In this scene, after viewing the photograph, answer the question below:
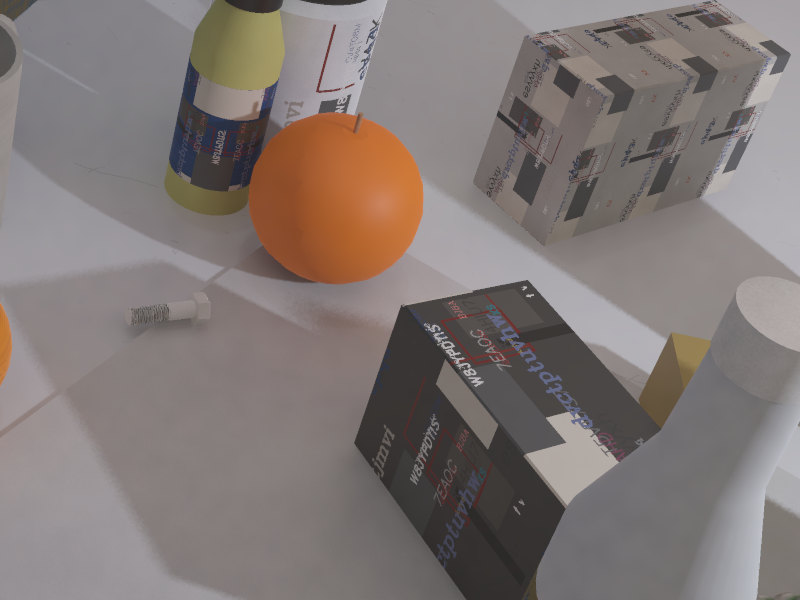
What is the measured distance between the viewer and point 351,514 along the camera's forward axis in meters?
0.612

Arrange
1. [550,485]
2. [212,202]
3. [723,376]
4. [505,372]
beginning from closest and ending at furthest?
[723,376] < [550,485] < [505,372] < [212,202]

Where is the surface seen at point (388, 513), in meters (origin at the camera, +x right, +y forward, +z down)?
(-0.005, 0.618, 0.087)

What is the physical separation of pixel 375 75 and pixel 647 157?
0.177 m

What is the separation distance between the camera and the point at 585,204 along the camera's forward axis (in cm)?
79.9

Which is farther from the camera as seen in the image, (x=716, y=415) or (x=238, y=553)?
(x=238, y=553)

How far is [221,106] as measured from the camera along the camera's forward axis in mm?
706

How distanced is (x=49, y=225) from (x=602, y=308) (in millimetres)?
277

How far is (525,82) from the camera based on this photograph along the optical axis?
781 mm

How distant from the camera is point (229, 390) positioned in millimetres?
649

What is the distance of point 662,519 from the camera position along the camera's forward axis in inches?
16.03

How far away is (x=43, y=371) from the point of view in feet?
2.071

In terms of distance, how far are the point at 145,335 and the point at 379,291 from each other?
4.86 inches

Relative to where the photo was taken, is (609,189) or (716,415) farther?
(609,189)

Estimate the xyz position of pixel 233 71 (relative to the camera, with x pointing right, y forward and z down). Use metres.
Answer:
(-0.076, 0.694, -0.105)

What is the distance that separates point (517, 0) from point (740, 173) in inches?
8.10

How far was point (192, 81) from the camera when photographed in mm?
708
